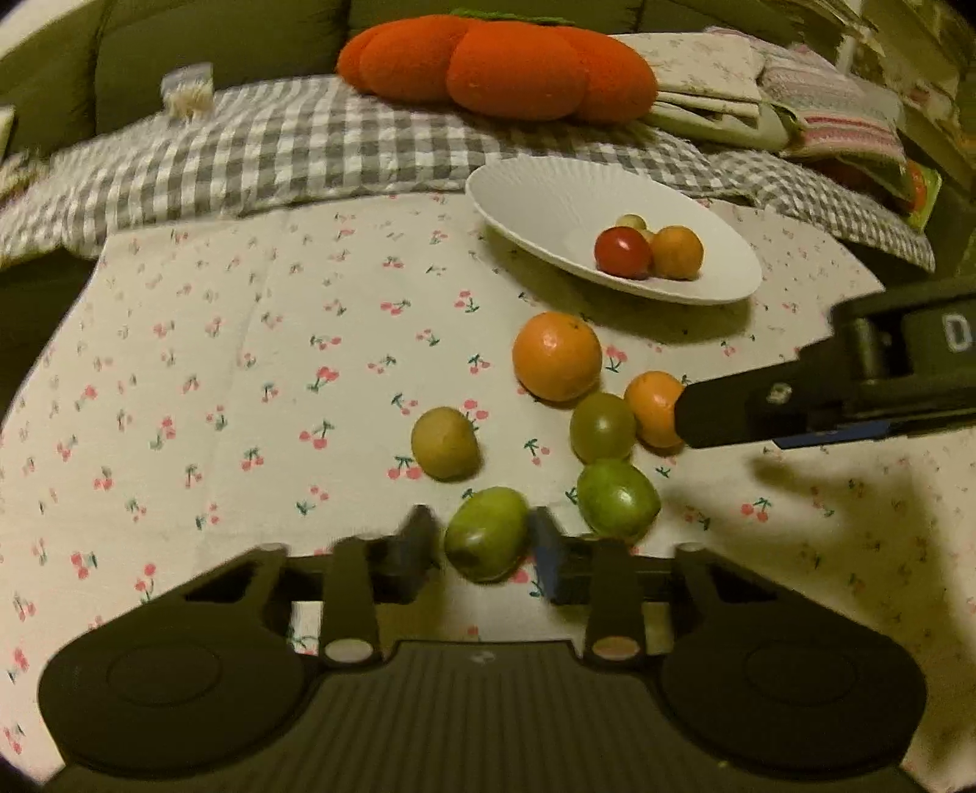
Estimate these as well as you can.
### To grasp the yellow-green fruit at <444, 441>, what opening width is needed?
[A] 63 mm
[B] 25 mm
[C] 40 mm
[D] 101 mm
[B]

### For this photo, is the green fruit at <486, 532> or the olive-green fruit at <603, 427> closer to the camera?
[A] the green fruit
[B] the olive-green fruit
[A]

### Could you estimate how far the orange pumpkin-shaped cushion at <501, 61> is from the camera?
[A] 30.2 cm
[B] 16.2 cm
[A]

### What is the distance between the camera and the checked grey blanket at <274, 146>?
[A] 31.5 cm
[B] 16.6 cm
[A]

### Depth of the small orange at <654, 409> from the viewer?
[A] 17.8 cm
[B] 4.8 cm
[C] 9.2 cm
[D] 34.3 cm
[A]

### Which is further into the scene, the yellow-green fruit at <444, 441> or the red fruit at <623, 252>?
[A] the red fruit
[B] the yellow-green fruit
[A]

